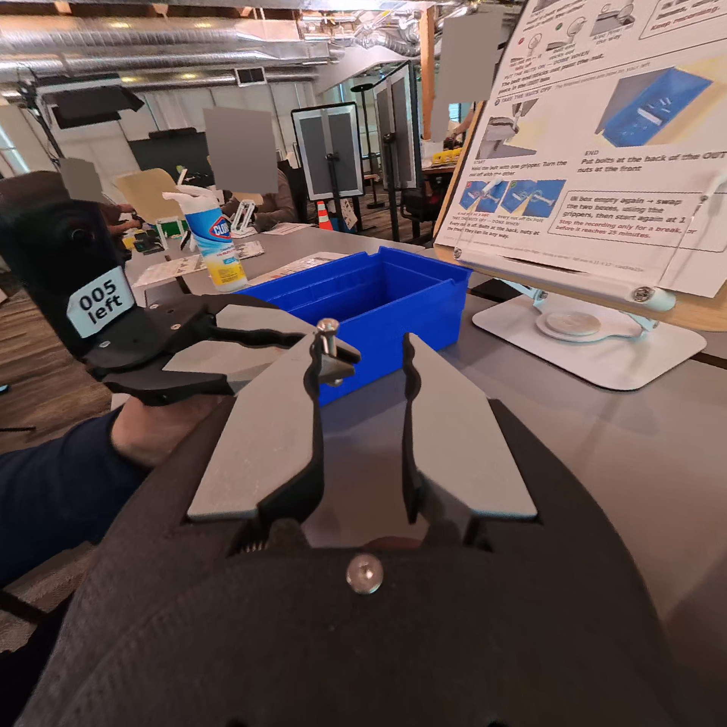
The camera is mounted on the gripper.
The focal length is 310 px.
Tell me the distance between the camera and the spot at pixel column 172, row 359. I need it in centimetres. Answer: approximately 17 cm
Guess how far the spot at pixel column 155, row 396 is from the lens. I need it in centimetres. Answer: approximately 16 cm
Say how far the spot at pixel column 90, row 497 is from the spot at pixel column 442, row 254. I need it in centimetres. Answer: approximately 45 cm
Work out whether the spot at pixel column 442, row 254 or the spot at pixel column 167, row 292 is the more distant one. Answer: the spot at pixel column 167, row 292
Next: the spot at pixel column 649, row 277 or the spot at pixel column 532, row 422, which is closer to the camera? Answer: the spot at pixel column 649, row 277
Range to the spot at pixel column 90, row 497 in centimetres? Answer: approximately 25 cm
